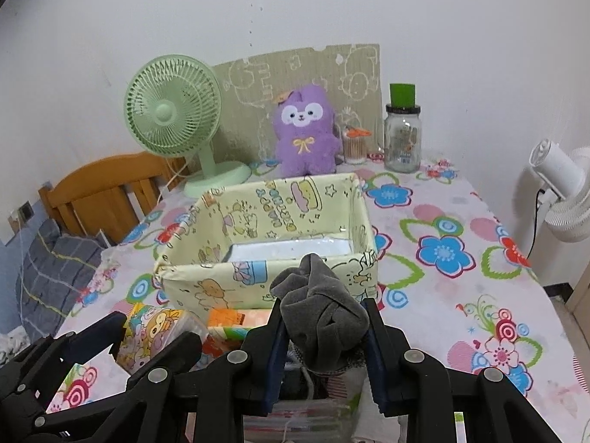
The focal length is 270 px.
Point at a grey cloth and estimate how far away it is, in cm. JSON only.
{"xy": [325, 321], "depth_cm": 9.7}
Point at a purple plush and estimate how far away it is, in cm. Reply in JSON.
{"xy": [308, 144], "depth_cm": 52.1}
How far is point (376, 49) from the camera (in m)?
0.50
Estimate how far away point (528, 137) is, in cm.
56.8
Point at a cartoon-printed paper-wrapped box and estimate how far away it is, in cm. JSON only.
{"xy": [322, 205], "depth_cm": 32.5}
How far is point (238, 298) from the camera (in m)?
0.21
